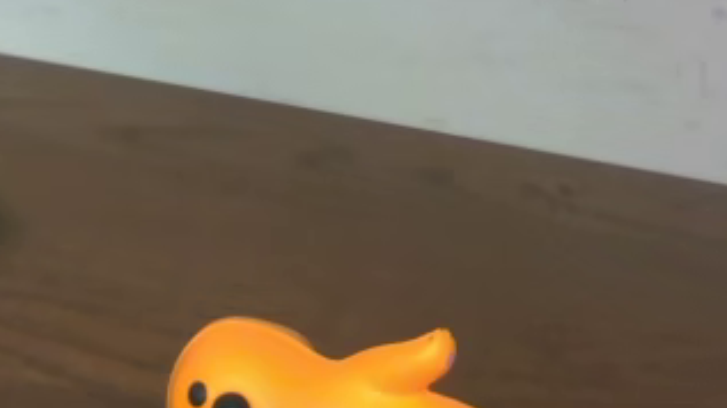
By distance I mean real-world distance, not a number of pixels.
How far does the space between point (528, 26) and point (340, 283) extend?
280 mm

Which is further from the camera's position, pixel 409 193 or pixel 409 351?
pixel 409 193

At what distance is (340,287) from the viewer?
16.53 inches

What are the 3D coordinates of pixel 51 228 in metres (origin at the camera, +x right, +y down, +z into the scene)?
(-0.178, 0.014, 0.402)

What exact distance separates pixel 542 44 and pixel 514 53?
2.1 centimetres

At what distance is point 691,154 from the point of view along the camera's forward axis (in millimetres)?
654

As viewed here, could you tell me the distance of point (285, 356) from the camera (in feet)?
0.886

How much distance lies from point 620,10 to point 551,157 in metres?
0.121

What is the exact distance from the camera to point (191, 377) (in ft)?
0.862

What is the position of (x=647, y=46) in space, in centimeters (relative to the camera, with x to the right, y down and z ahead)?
(20.8, -11.8, 60.5)

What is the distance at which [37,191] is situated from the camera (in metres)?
0.430

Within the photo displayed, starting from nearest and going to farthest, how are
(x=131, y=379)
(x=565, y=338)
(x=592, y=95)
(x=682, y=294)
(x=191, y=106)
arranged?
(x=131, y=379) < (x=565, y=338) < (x=682, y=294) < (x=191, y=106) < (x=592, y=95)

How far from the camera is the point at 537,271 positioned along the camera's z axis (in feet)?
1.584

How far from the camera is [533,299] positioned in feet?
1.498

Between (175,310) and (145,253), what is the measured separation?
50 mm

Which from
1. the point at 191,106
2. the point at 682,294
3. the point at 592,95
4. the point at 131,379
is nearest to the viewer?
the point at 131,379

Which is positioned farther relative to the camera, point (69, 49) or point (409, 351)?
point (69, 49)

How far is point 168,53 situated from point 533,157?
1.004ft

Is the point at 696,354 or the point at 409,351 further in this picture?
the point at 696,354

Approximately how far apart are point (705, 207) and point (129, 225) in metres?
0.437

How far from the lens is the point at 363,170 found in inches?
21.57

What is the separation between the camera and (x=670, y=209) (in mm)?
601

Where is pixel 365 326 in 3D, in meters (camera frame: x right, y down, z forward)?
(-0.001, 0.064, 0.395)
